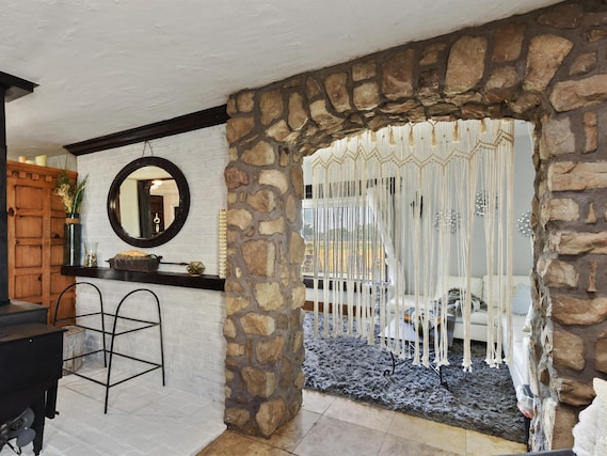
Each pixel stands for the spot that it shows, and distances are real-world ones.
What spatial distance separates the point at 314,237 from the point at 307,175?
70.4 inches

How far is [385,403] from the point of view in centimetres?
276

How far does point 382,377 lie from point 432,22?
9.25ft

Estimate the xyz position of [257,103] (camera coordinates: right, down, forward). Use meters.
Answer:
(-0.31, -0.83, 2.29)

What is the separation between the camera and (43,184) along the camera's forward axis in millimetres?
3545

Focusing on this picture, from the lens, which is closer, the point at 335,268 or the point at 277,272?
the point at 277,272

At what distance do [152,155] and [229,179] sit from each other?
1.17 metres

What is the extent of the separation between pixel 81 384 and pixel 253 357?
72.0 inches

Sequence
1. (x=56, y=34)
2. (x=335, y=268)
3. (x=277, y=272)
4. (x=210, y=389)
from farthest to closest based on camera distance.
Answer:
(x=335, y=268)
(x=210, y=389)
(x=277, y=272)
(x=56, y=34)

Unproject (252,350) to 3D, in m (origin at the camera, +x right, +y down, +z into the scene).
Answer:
(-0.35, 0.83, 2.33)

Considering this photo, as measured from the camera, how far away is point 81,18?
4.94ft

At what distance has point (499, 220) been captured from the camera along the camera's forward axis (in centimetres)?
252

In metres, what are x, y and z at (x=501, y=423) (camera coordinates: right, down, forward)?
(1.41, 1.39, 2.49)

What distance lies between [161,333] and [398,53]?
2.78 m

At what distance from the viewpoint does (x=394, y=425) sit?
2.47m

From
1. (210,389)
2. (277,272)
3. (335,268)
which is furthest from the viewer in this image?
(335,268)

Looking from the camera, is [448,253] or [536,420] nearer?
[536,420]

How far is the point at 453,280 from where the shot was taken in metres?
4.34

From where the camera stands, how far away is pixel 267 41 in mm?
1736

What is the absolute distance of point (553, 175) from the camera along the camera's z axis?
1500 millimetres

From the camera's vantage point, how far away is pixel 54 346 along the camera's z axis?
6.49ft

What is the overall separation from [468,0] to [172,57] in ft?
4.84
